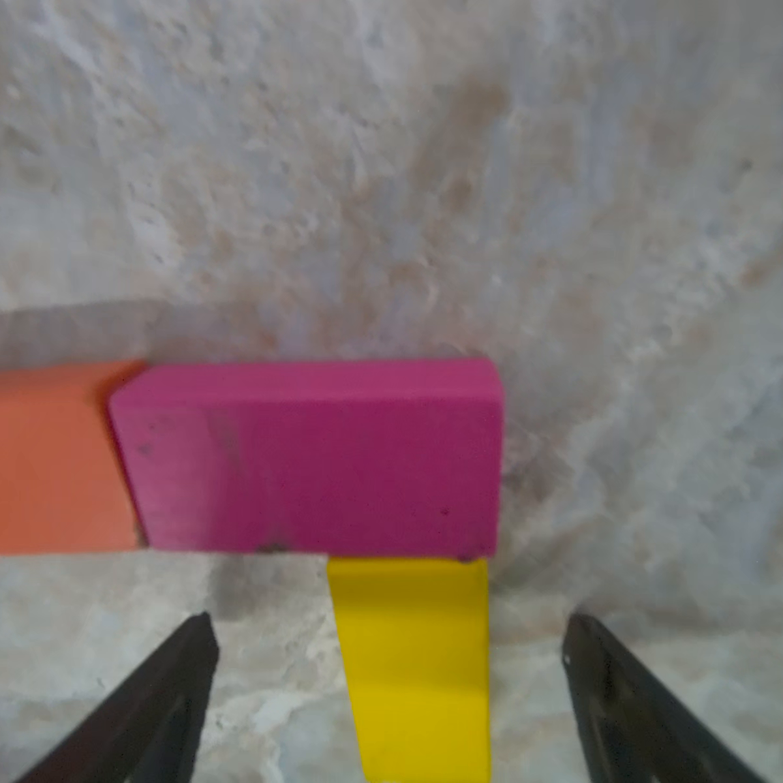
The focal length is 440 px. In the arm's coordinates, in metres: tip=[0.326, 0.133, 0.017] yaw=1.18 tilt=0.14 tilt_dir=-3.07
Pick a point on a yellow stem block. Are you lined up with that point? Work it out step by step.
Yellow stem block: at (414, 663)
Going straight down, the gripper lands at: (401, 642)
Error right in the image ≈ 0.003 m
Error up in the image ≈ -0.002 m
Image right, in the arm's axes = (cos(yaw), sin(yaw)) = (cos(1.18), sin(1.18)) = (0.381, 0.925)
Image up, in the arm's axes = (-sin(yaw), cos(yaw)) = (-0.925, 0.381)
Move = error right × image right + error up × image up = 0.003 × (0.381, 0.925) + (-0.002) × (-0.925, 0.381) = (0.003, 0.002) m
Target = tip + move = (0.326, 0.133) + (0.003, 0.002) = (0.329, 0.135) m
Distance to move = √(0.003² + 0.002²) = 0.004 m
Lined up (within 0.02 m)? 0.004 < 0.02, so yes
